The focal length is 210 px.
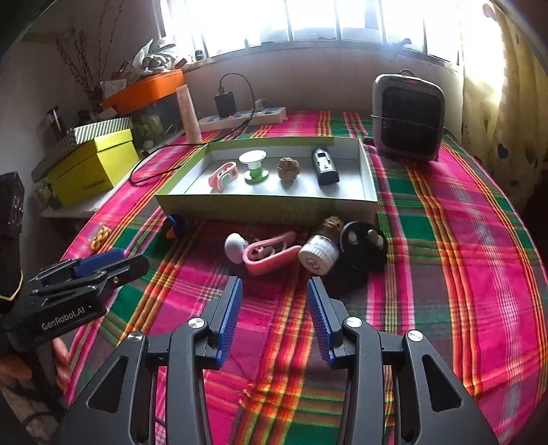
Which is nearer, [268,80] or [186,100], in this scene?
[186,100]

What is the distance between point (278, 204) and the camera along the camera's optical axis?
19.0cm

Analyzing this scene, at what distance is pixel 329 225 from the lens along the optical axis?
164 millimetres

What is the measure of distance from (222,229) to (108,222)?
0.764 feet

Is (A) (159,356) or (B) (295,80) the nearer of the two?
(A) (159,356)

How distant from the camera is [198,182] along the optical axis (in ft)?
0.970

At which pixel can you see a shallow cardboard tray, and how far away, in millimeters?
[267,205], 195 millimeters

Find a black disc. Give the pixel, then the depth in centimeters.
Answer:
(363,245), 15.7 centimeters

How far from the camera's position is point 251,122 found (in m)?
0.465

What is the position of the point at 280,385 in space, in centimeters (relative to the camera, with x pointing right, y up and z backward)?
(0.5, -10.0, -10.8)

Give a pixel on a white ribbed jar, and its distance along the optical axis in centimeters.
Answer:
(319,254), 14.8 centimeters

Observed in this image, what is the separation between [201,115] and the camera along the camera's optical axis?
0.630 metres

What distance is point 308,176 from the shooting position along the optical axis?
263 millimetres

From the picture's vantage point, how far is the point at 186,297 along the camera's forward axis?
16.5 centimetres

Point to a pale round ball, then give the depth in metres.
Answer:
(236,247), 0.171 metres

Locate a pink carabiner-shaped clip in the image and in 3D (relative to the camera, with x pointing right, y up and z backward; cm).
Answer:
(271, 256), at (-0.1, -2.1, -16.3)

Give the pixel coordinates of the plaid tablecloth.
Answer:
[462,240]

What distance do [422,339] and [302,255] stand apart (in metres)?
0.109

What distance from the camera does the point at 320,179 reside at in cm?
24.0

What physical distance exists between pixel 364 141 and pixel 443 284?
285 millimetres

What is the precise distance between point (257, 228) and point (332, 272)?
0.289ft

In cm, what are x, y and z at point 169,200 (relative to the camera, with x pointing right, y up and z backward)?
(-11.9, 3.4, -22.1)

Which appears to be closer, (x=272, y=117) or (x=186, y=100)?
(x=186, y=100)
